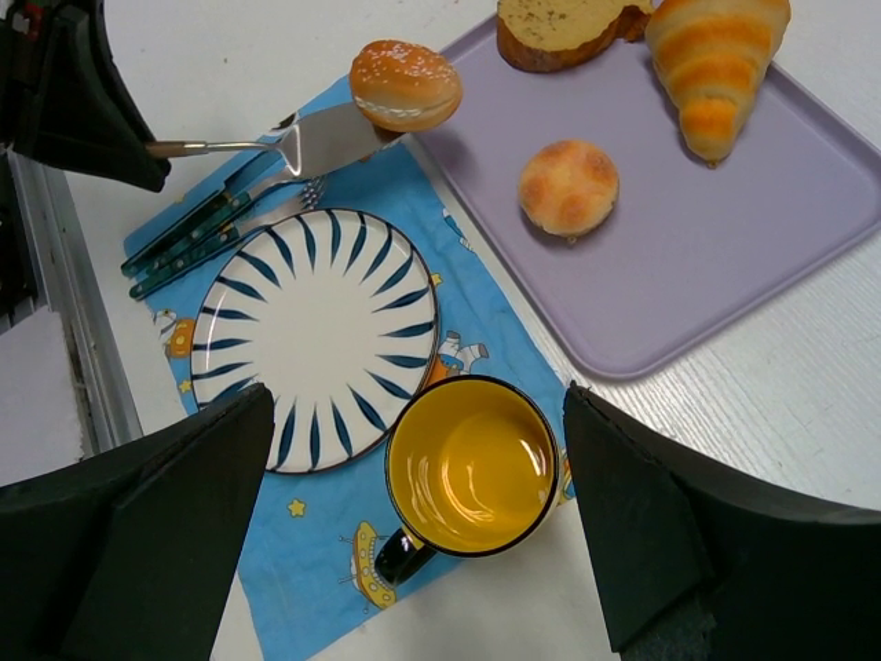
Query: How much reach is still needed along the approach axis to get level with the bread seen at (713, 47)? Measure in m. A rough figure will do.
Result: 0.27m
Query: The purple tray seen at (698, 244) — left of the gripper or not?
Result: No
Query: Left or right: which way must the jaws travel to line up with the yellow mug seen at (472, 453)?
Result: Right
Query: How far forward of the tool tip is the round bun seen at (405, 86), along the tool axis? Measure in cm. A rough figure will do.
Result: 26cm
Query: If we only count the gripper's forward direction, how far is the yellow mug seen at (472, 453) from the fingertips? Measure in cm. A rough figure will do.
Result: 8cm
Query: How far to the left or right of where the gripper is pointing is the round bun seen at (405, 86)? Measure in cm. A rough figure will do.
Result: 2cm left
